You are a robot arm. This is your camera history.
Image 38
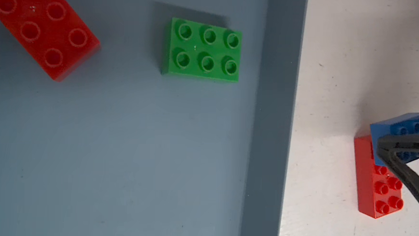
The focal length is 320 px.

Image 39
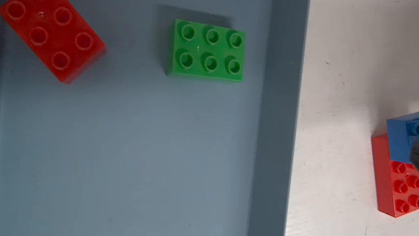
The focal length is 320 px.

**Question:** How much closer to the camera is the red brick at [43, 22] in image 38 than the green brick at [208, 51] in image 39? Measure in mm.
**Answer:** 37 mm.

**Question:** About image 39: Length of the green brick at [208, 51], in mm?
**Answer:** 50 mm.

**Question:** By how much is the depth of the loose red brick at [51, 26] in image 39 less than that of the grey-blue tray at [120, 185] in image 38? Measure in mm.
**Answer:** 34 mm.

